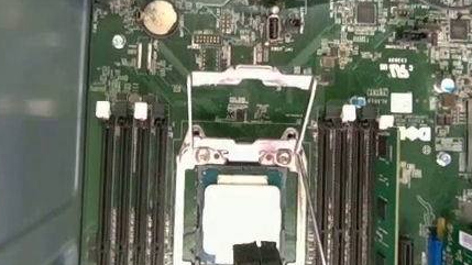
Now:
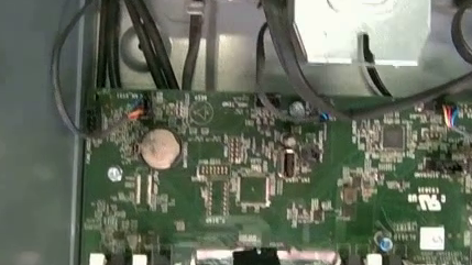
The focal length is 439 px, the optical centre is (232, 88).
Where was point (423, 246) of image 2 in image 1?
[393, 110]
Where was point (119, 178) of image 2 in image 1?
[122, 46]
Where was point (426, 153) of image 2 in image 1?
[395, 27]
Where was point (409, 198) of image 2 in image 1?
[381, 67]
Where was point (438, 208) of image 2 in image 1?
[406, 76]
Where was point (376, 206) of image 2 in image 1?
[352, 73]
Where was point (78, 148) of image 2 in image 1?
[86, 16]
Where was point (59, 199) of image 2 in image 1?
[71, 47]
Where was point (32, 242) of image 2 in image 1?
[50, 59]
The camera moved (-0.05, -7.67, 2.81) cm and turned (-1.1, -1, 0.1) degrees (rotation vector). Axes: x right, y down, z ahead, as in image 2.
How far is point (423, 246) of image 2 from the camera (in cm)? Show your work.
Match in image 1: (393, 110)
Lens distortion: small
With the camera's turn undone = (393, 110) rotated by (1.1, 1, -0.1) degrees = (402, 101)
Parallax in y = 101 - 246 = -145 px
Pixels from centre = 101 - 88 = 13 px
Depth = (focal length · move down - pixels from centre · move ahead) / parallax = (439 · (-7.67) - 13 · 2.81) / (-145) = (-3367.13 - 36.53) / (-145) = -3403.66 / (-145) = 23.5 cm
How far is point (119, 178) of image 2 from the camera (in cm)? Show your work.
Match in image 1: (122, 46)
Lens distortion: small
With the camera's turn undone = (122, 46) rotated by (1.1, 1, -0.1) degrees = (130, 38)
Parallax in y = 38 - 178 = -140 px
Pixels from centre = 38 - 88 = -50 px
Depth = (focal length · move down - pixels from centre · move ahead) / parallax = (439 · (-7.67) - (-50) · 2.81) / (-140) = (-3367.13 - (-140.5)) / (-140) = -3226.63 / (-140) = 23.0 cm
